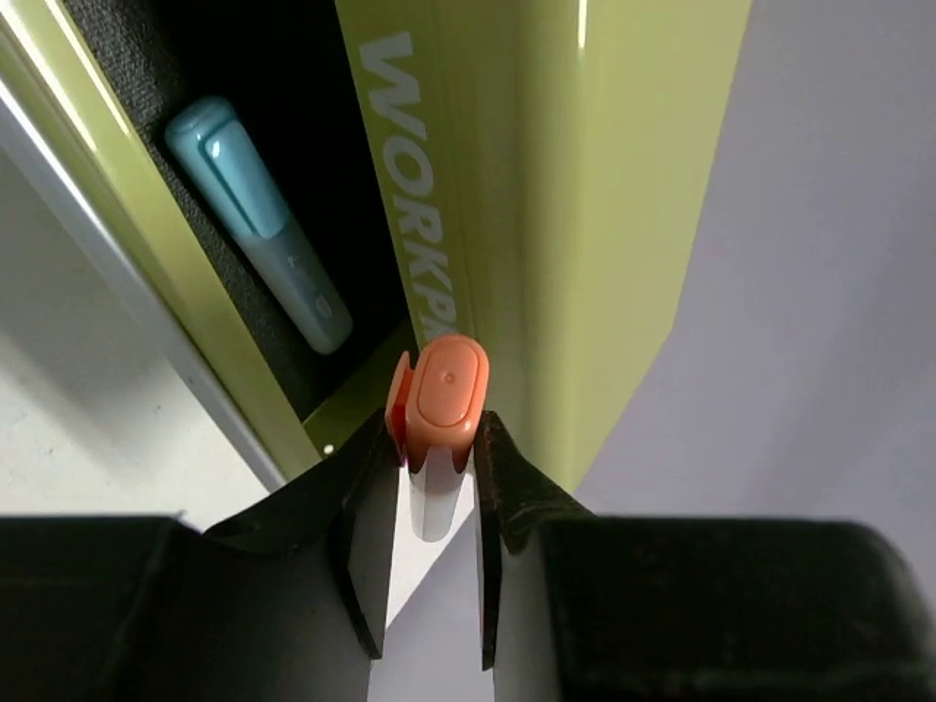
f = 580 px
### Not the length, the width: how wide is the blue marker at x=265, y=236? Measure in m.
Around 0.022 metres.

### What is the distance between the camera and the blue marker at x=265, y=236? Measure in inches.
Around 7.9 inches.

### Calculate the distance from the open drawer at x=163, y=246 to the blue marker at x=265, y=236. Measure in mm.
Around 75 millimetres.

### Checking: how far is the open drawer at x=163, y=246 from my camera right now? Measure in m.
Around 0.128 metres.

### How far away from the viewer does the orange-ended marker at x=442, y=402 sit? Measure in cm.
Around 12.5 centimetres.

